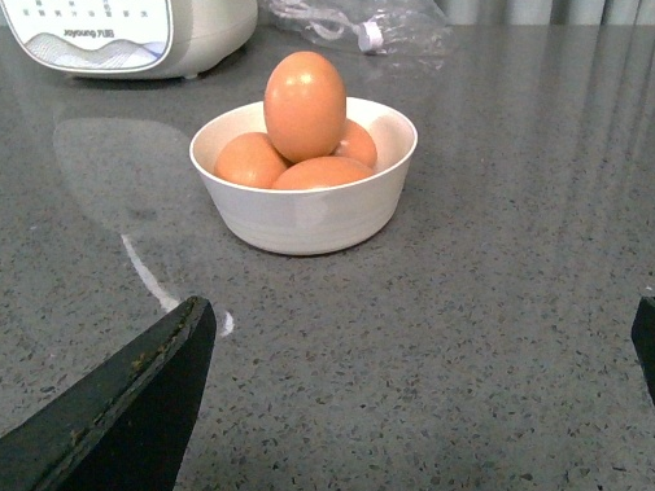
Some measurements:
In image coordinates, the top egg at (305, 108) lies on the following side of the gripper: left.
Best lateral move for the gripper to clear the bowl at (309, 220): right.
The way the bowl at (309, 220) must go, vertically in the frame, to land at the top egg at (305, 108) is up.
